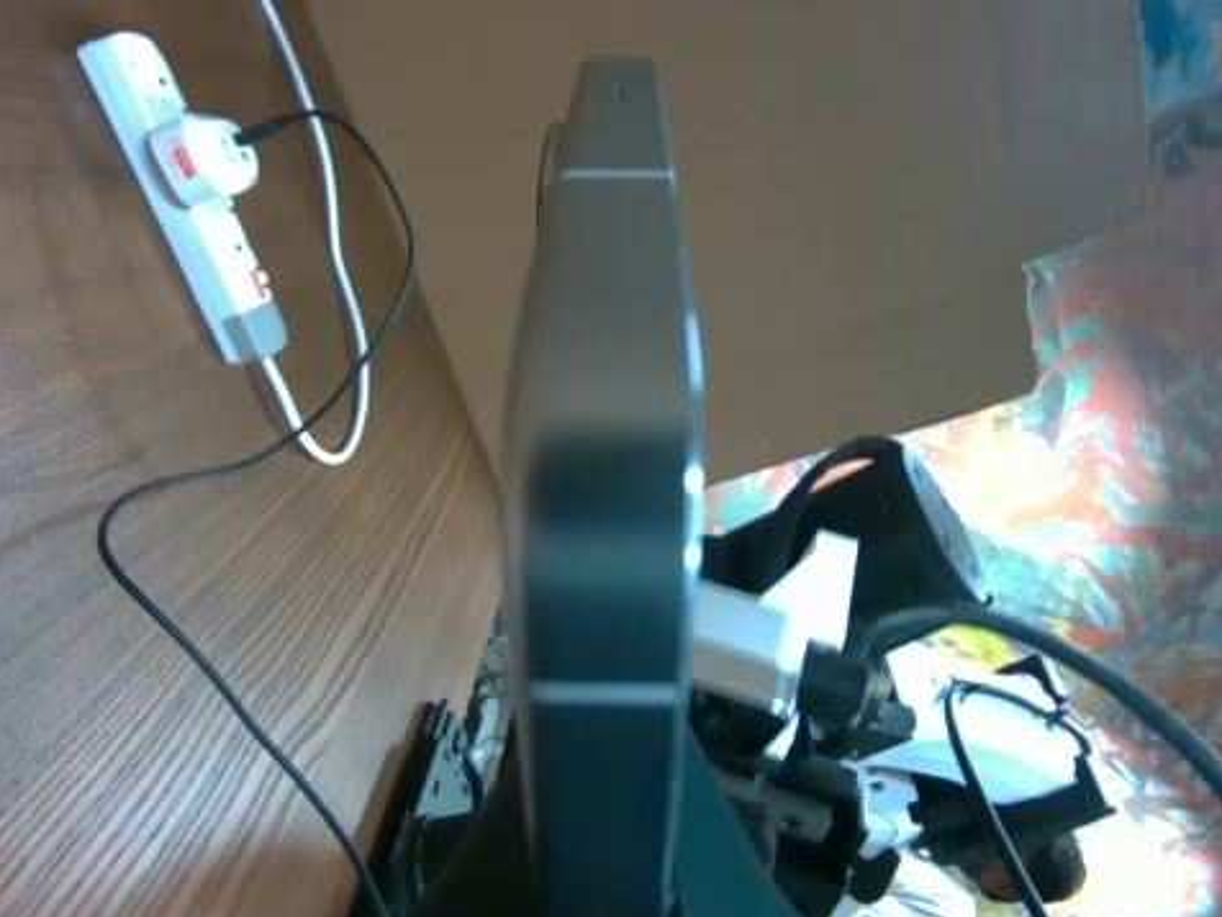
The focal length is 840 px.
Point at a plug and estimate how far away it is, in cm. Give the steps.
Location: (209, 165)
Opposite edges: (166, 176), (235, 142)
Span in the image = √((235 − 166)² + (176 − 142)²) = 77 px
Physical span ≈ 4.5 cm
Distance = focal length × physical span / span in the image = 840 × 4.5 / 77 = 49.1 cm
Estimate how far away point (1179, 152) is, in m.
2.118
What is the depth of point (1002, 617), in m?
0.250
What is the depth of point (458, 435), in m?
0.942
